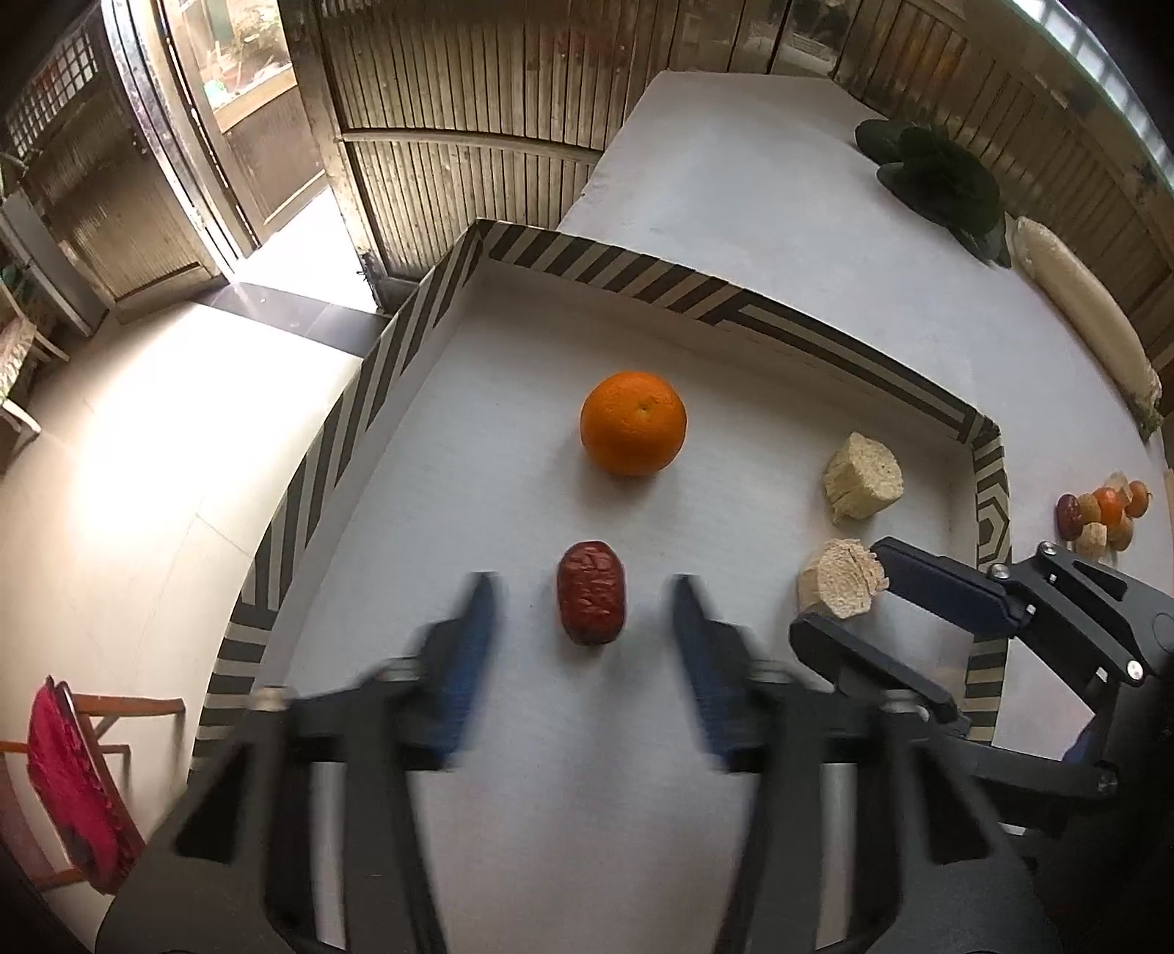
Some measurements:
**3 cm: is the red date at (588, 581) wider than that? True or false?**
false

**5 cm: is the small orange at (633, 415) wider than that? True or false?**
false

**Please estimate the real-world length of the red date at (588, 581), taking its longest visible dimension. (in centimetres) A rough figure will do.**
3

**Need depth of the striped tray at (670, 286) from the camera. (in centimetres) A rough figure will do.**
14

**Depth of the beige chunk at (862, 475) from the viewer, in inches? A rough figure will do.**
5

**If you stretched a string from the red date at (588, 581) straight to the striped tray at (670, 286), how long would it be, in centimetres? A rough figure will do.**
10

